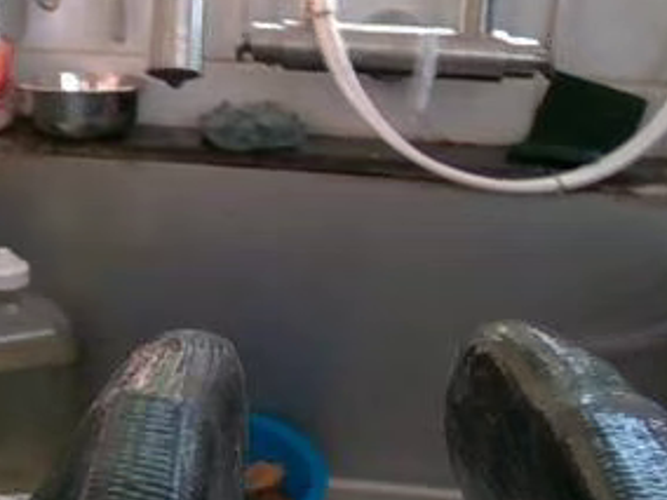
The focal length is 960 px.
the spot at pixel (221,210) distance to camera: 59.8 centimetres.
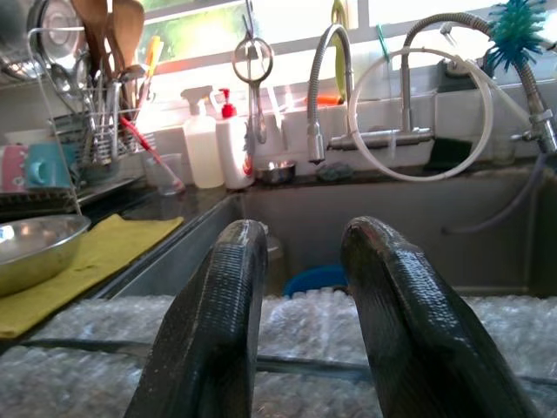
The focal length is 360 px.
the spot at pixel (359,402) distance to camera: 17.0 centimetres.
